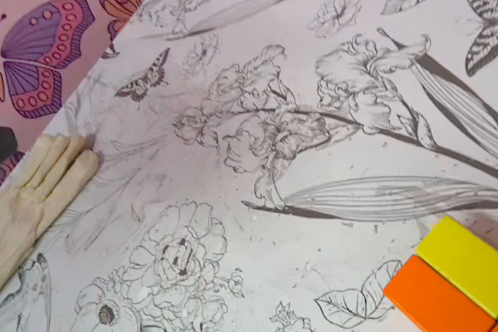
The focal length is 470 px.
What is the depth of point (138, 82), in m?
0.585
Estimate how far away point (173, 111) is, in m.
0.522
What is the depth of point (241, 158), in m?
0.438
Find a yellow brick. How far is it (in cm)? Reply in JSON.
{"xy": [469, 267], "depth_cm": 26.7}
